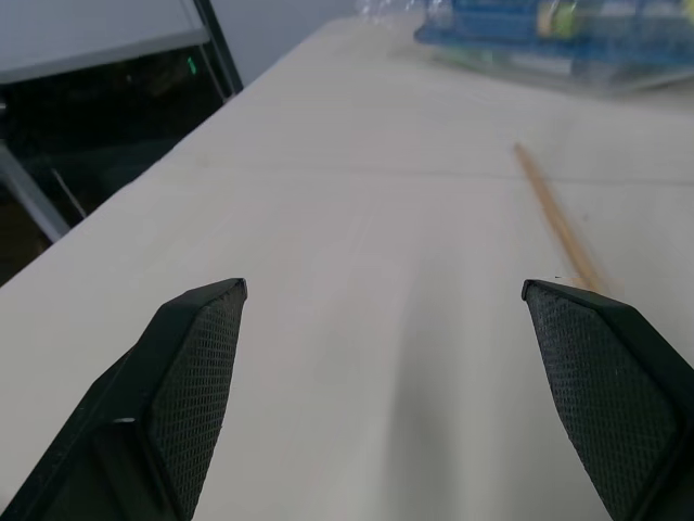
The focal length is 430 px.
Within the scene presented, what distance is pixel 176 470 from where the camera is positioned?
0.207 feet

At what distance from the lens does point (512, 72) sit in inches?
14.35

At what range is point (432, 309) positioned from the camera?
205 mm

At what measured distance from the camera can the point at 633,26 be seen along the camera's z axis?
27.6 cm

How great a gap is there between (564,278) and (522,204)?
63 millimetres

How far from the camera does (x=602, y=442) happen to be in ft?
0.235

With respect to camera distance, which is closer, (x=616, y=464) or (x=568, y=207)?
(x=616, y=464)

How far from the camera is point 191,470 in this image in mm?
68

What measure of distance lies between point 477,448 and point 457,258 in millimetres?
104

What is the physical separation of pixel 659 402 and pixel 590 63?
32.5 centimetres

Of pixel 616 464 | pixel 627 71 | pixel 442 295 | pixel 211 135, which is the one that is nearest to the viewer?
pixel 616 464

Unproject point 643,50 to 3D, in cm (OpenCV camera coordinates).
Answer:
(19.2, -13.8, 27.2)

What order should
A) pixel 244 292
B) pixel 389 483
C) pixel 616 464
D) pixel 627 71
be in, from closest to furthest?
pixel 616 464, pixel 244 292, pixel 389 483, pixel 627 71

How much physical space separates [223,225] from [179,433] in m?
0.255

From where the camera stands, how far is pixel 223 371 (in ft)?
0.278

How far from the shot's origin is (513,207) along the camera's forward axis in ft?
0.818

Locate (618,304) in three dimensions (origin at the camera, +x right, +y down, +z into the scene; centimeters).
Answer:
(4.9, 0.7, 7.7)

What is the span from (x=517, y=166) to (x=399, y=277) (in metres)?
0.123

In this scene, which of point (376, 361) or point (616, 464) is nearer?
point (616, 464)

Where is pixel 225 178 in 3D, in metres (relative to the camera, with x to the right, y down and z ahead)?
(-0.103, -0.072, 0.360)

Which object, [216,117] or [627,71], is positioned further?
[216,117]

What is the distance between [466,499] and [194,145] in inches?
15.68

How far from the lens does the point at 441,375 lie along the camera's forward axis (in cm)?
17.8
